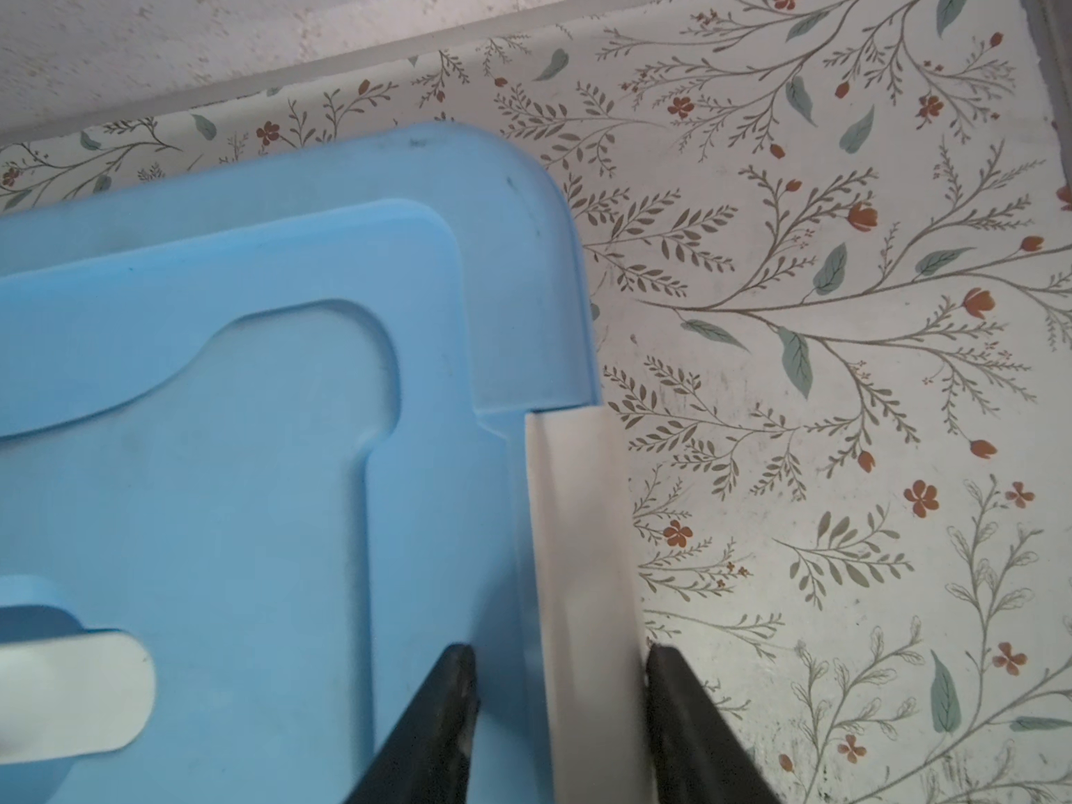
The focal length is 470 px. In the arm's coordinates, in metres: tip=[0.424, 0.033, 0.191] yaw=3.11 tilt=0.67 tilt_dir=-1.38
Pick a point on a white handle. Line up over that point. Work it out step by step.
White handle: pixel (53, 698)
Where the gripper would land: (557, 673)
Gap right in the picture ≈ -0.114 m
Gap up in the picture ≈ -0.008 m
Picture right, in the arm's axes = (cos(yaw), sin(yaw)) = (cos(3.11), sin(3.11)) = (-1.000, 0.032)
Picture up, in the arm's axes = (-sin(yaw), cos(yaw)) = (-0.032, -1.000)
Move = gap right * picture right + gap up * picture up = -0.114 * (-1.000, 0.032) + (-0.008) * (-0.032, -1.000) = (0.114, 0.004) m
Goal = tip + move = (0.424, 0.033) + (0.114, 0.004) = (0.538, 0.037) m
Distance to move = sqrt(0.114^2 + 0.004^2) = 0.114 m
Lined up already (within 0.02 m)? 0.114 >= 0.02, so no
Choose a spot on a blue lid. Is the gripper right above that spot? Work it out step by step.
Blue lid: pixel (226, 373)
Where the gripper would land: (557, 673)
Gap right in the picture ≈ -0.080 m
Gap up in the picture ≈ 0.062 m
Picture right, in the arm's axes = (cos(yaw), sin(yaw)) = (cos(3.11), sin(3.11)) = (-1.000, 0.032)
Picture up, in the arm's axes = (-sin(yaw), cos(yaw)) = (-0.032, -1.000)
Move = gap right * picture right + gap up * picture up = -0.080 * (-1.000, 0.032) + 0.062 * (-0.032, -1.000) = (0.078, -0.065) m
Goal = tip + move = (0.424, 0.033) + (0.078, -0.065) = (0.502, -0.032) m
Distance to move = sqrt(0.078^2 + (-0.065)^2) = 0.102 m
Lined up (within 0.02 m)? 0.102 >= 0.02, so no
